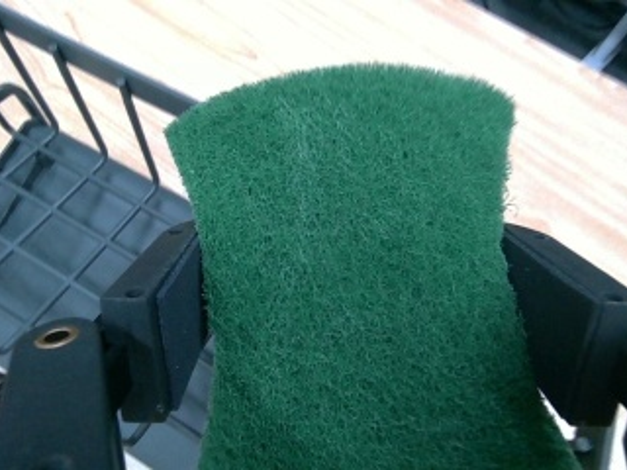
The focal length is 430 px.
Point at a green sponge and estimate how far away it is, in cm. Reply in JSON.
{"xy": [341, 161], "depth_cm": 8.3}
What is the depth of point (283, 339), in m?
0.078
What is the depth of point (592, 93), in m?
0.305
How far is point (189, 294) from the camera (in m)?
0.080
